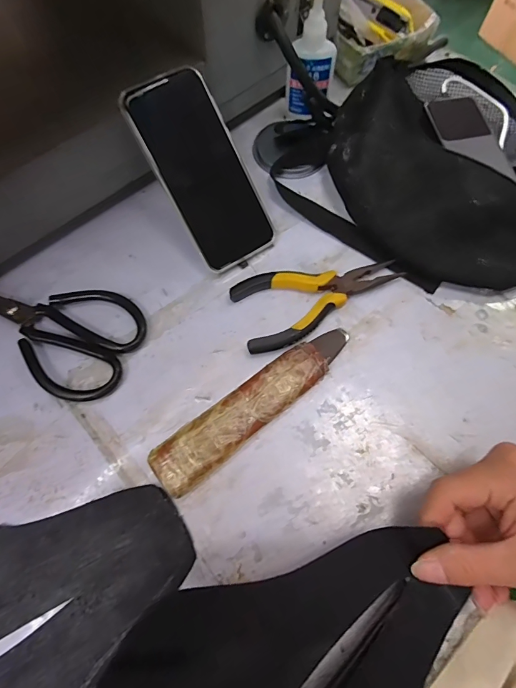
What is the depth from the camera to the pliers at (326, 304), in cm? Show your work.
Edge pixels: (229, 294), (404, 273)
Actual span across the view ≈ 16.0 cm
Span in the image = √((404 - 229)² + (294 - 273)²) = 176 px
Focal length ≈ 390 px
Depth = focal length · actual span / span in the image = 390 · 16.0 / 176 = 35.5 cm
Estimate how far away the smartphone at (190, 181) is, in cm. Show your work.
Edge pixels: (154, 78), (246, 261)
Actual span across the view ≈ 18.5 cm
Span in the image = √((246 - 154)² + (261 - 78)²) = 205 px
Depth = focal length · actual span / span in the image = 390 · 18.5 / 205 = 35.2 cm
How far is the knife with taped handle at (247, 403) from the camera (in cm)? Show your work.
Edge pixels: (158, 481), (346, 334)
Actual span across the view ≈ 19.5 cm
Span in the image = √((346 - 158)² + (481 - 334)²) = 239 px
Depth = focal length · actual span / span in the image = 390 · 19.5 / 239 = 31.8 cm
